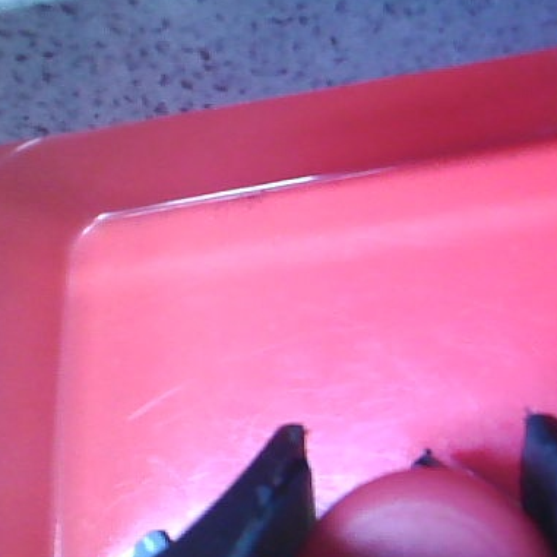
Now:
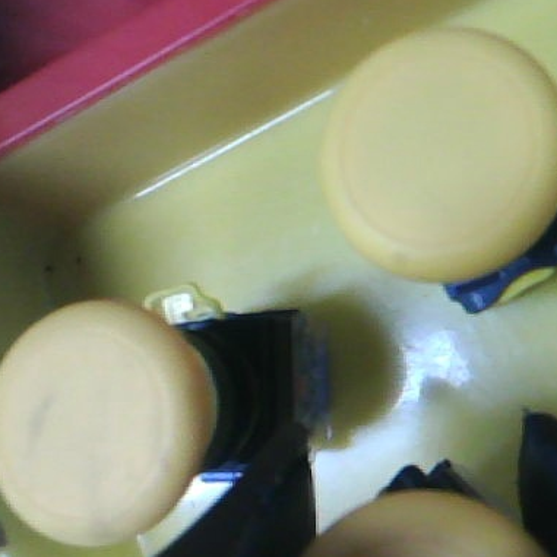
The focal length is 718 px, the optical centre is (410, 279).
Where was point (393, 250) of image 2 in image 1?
moved
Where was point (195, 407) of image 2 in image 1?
out of view
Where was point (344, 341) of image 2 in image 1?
out of view
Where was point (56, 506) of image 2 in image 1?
out of view
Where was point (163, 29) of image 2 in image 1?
out of view
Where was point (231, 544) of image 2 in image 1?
on the gripper
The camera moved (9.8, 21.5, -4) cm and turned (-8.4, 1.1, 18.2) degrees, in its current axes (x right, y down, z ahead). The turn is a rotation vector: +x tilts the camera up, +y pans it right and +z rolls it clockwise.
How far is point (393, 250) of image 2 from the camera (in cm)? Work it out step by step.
In image 1: it moved, so can't triangulate
Estimated depth: about 10.7 cm
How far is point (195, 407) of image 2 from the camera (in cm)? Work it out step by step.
In image 1: out of view, so can't triangulate
Estimated depth: about 11.2 cm
